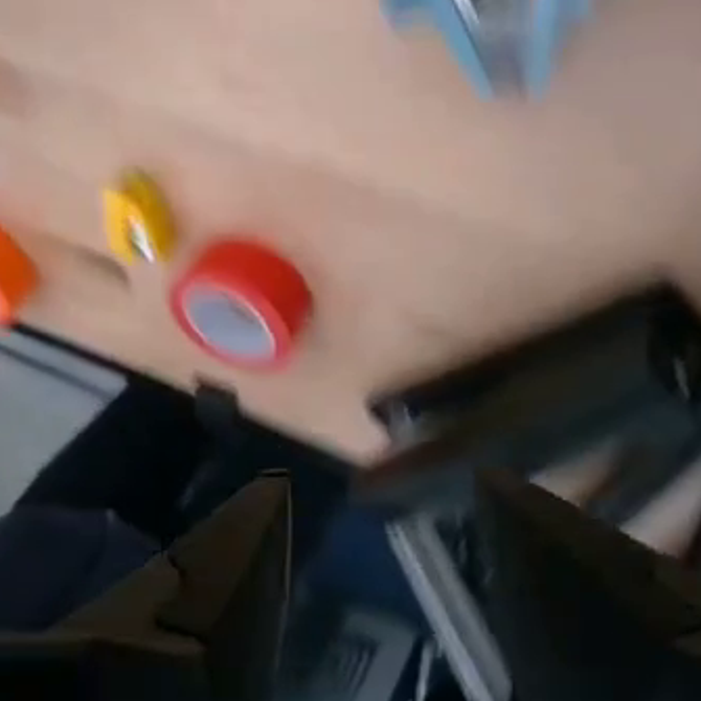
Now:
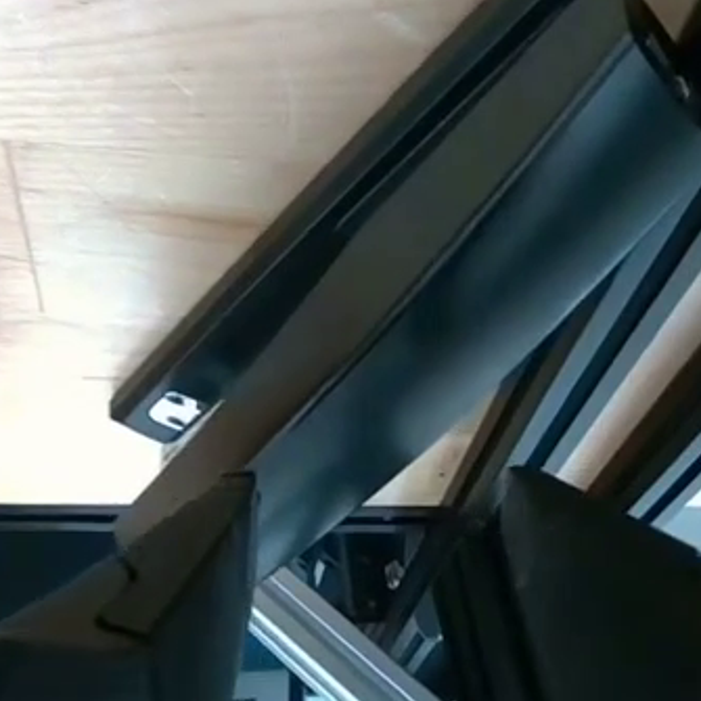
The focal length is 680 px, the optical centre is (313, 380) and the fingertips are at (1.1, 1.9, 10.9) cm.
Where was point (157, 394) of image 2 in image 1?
[393, 404]
